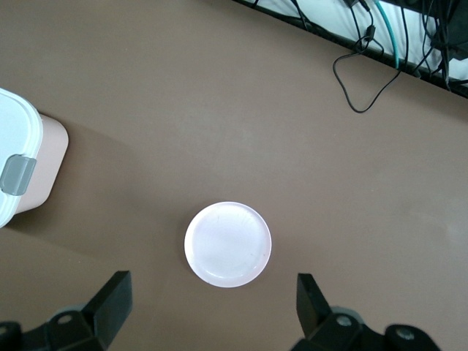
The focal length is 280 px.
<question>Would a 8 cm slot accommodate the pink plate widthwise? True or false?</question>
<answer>false</answer>
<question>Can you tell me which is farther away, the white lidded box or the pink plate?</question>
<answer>the pink plate</answer>
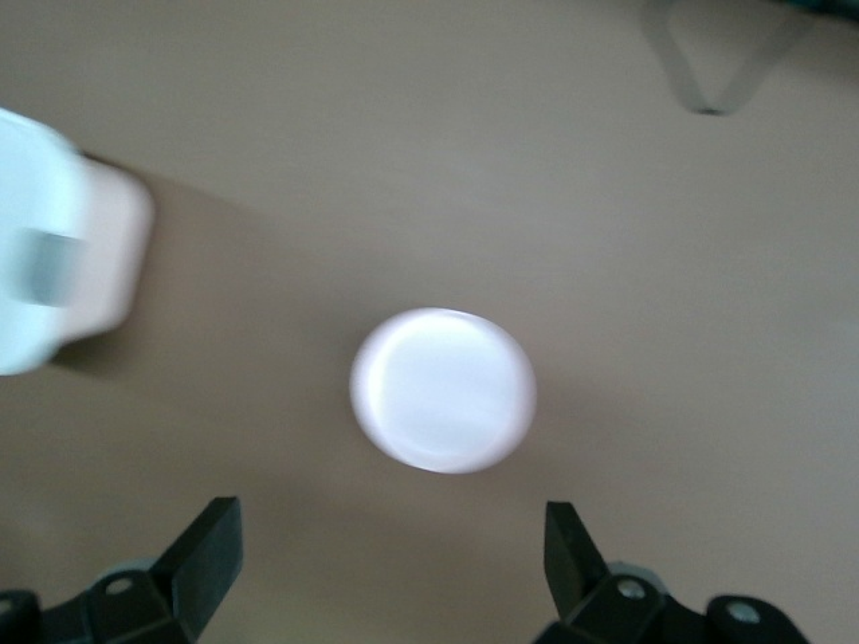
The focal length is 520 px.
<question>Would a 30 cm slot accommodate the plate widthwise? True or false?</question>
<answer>true</answer>
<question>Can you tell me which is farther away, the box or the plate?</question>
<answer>the plate</answer>
